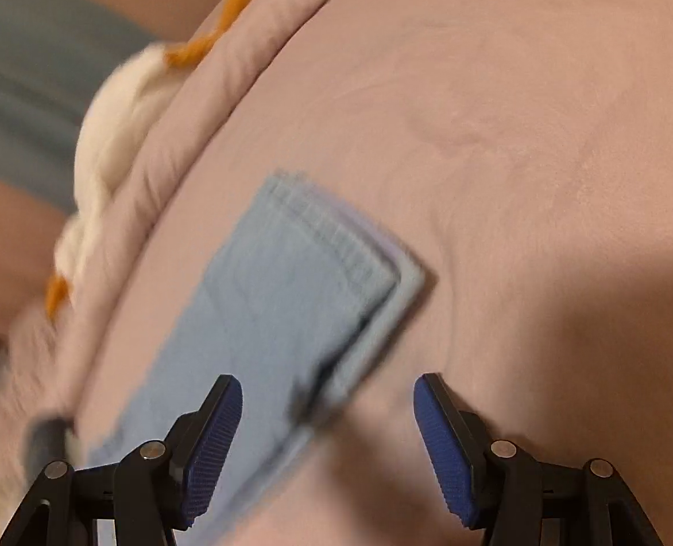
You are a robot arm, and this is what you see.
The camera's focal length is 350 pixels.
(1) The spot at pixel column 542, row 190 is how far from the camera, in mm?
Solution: 98mm
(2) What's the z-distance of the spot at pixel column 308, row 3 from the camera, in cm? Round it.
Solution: 38cm
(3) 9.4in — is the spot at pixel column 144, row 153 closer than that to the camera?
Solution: no
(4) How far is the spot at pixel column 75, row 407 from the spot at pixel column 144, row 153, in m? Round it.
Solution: 0.56m
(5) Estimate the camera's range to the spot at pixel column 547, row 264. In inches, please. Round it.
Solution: 4in
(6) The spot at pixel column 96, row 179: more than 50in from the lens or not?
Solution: no
